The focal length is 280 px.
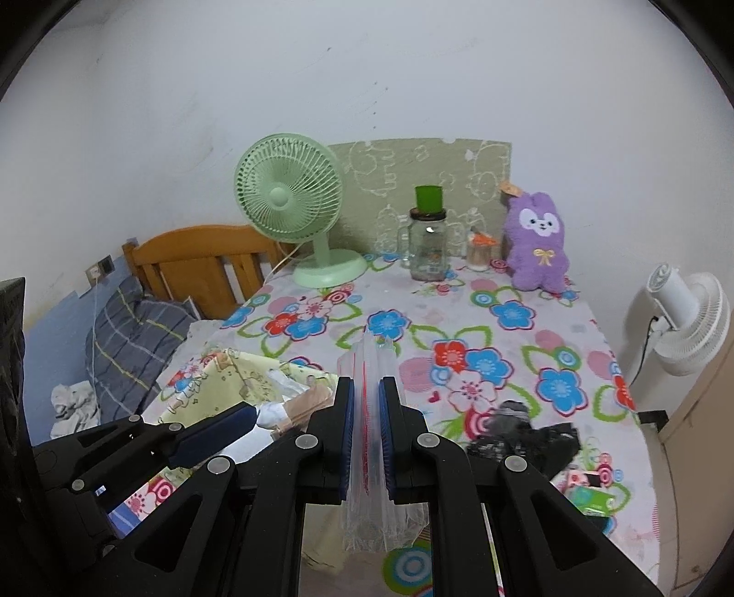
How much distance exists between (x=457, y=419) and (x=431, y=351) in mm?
123

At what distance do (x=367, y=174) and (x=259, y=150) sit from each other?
0.28m

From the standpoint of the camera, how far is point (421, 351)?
1.321ft

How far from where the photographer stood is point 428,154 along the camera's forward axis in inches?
21.50

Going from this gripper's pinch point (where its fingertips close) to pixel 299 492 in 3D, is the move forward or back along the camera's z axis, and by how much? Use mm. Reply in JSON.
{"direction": "back", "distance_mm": 62}

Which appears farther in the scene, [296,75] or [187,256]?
[187,256]

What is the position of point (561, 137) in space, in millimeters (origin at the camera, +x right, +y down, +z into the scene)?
(436, -391, 417)

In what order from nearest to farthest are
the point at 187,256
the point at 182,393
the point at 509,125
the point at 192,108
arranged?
the point at 182,393 → the point at 509,125 → the point at 192,108 → the point at 187,256

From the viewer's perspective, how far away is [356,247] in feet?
2.40

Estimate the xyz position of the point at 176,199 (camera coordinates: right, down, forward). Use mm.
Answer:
(-666, -406, 780)

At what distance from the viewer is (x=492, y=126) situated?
1.522 ft

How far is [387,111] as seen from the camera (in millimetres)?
510

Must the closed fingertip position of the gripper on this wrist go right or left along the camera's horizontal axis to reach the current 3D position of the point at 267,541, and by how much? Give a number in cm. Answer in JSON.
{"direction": "left", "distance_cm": 2.1}

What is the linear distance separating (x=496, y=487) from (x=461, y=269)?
0.59 m

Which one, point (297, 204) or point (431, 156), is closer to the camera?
point (297, 204)

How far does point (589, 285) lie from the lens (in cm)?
58.0

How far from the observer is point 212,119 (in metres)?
0.59

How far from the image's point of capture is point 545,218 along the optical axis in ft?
1.55

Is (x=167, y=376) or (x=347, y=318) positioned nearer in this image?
(x=347, y=318)

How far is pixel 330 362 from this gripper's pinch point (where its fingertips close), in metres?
0.28

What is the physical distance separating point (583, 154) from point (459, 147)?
0.998 feet

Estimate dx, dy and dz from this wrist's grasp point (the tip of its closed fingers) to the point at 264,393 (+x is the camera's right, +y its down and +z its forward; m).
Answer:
(-0.116, 0.054, 0.172)

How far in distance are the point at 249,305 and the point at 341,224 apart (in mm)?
312

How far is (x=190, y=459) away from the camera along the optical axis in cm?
10.3

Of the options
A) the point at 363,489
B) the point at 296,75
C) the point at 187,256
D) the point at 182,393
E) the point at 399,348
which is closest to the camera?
the point at 363,489

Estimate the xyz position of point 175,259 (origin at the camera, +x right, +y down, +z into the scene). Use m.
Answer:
(-0.727, -0.211, 0.899)
